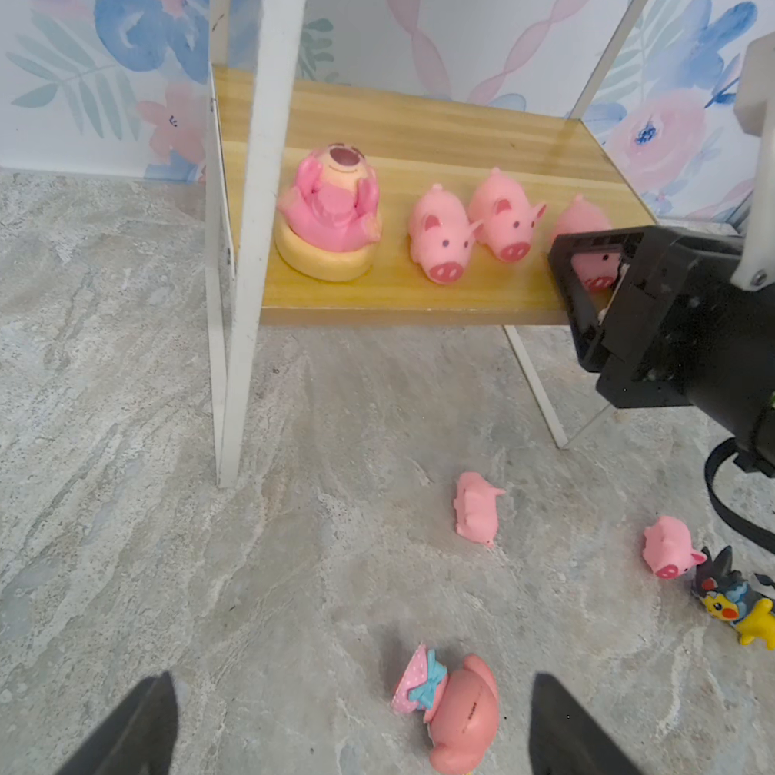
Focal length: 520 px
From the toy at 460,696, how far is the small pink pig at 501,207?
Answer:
Just about 9.7 inches.
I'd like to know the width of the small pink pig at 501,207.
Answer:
About 1.6 inches, judging by the image.
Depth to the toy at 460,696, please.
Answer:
About 11.1 inches from the camera.
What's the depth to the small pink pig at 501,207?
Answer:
It's about 10.6 inches away.
